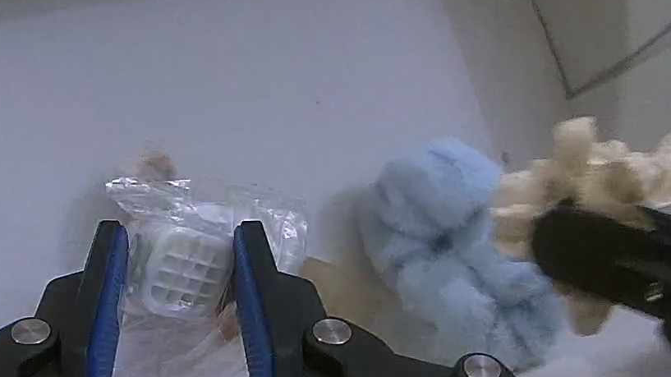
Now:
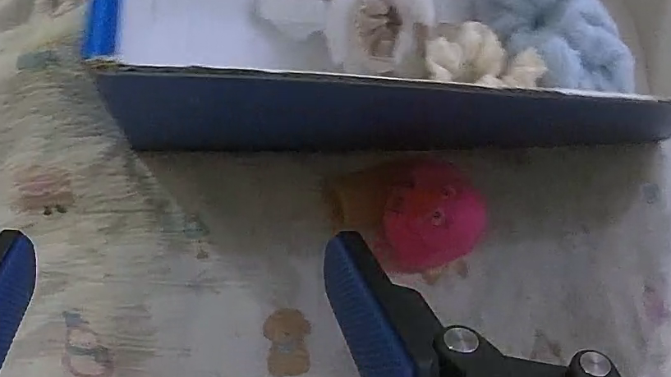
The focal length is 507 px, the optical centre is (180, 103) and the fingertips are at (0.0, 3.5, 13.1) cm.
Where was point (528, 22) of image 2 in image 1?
[427, 246]
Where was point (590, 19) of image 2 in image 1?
[511, 240]
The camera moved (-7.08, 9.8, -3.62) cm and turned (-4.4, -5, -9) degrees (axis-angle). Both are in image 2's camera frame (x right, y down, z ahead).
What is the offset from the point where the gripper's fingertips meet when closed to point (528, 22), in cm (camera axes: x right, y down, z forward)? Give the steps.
Match in image 1: (427, 246)
Lens distortion: too large to triangulate
Estimated depth ≈ 20.5 cm
Right of the camera ≈ 17.2 cm
Down from the camera ≈ -4.0 cm
Offset = (right, down, depth) - fingertips = (17.2, -4.0, 20.5) - (0.0, 3.5, 13.1) = (17.2, -7.5, 7.4) cm
Between the fingers? no
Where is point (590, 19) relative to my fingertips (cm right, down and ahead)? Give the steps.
Match in image 1: (511, 240)
Lens distortion: too large to triangulate
Estimated depth ≈ 17.5 cm
Right of the camera ≈ 19.0 cm
Down from the camera ≈ -3.9 cm
Offset = (right, down, depth) - fingertips = (19.0, -3.9, 17.5) - (0.0, 3.5, 13.1) = (19.0, -7.4, 4.4) cm
Between the fingers? no
